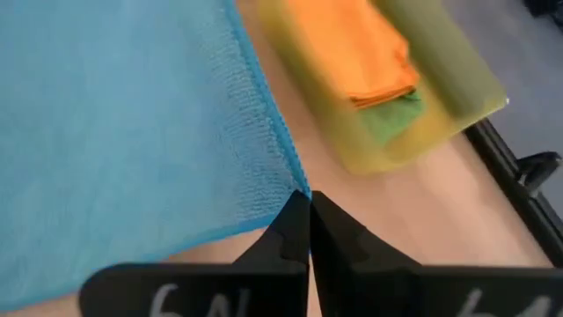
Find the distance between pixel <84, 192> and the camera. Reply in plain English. Pixel <84, 192> appears at a camera distance of 213 millimeters.
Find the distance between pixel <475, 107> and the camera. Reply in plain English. Pixel <475, 107> appears at a camera distance of 301 millimeters.
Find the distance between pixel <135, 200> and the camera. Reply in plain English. Pixel <135, 200> appears at a camera distance of 213 millimeters.
